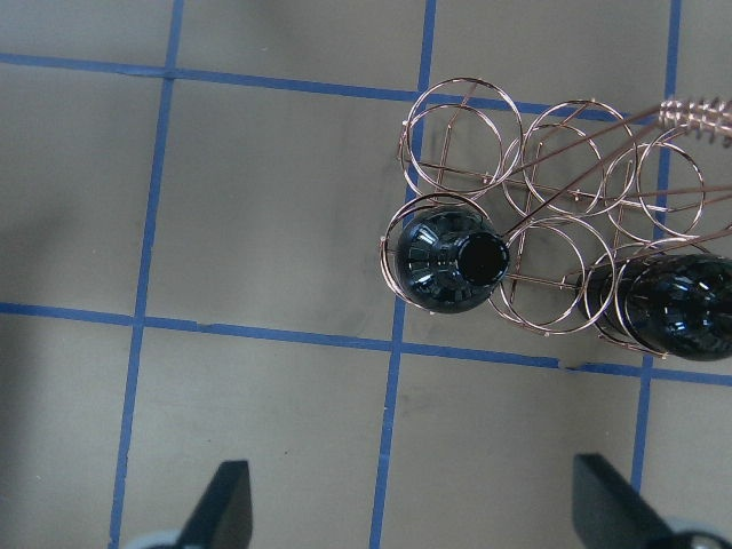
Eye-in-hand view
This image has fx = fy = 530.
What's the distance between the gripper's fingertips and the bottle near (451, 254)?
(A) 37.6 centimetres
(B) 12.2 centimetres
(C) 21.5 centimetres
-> (B)
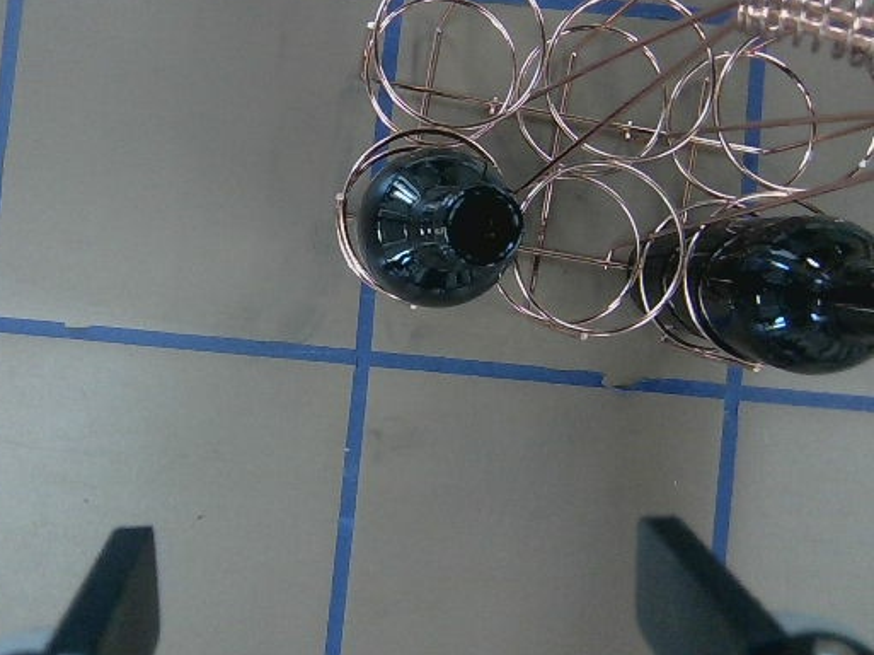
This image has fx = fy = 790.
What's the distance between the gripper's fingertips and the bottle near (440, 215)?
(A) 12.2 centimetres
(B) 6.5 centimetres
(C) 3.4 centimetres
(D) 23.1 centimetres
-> (A)
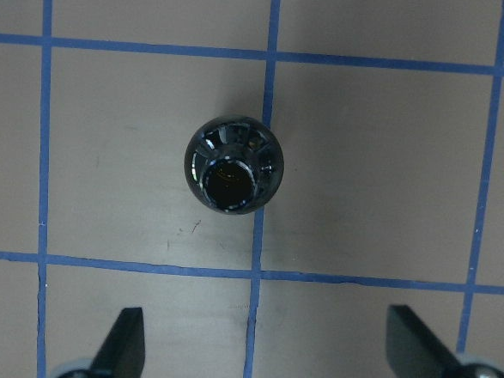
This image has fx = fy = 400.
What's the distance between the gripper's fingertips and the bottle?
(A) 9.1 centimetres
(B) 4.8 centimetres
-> (A)
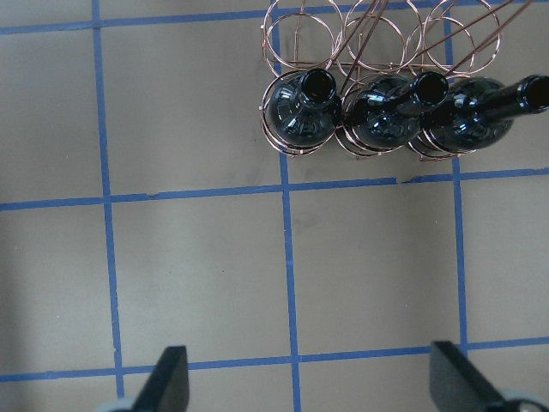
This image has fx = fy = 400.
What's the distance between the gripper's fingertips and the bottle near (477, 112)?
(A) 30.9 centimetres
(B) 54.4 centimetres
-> (A)
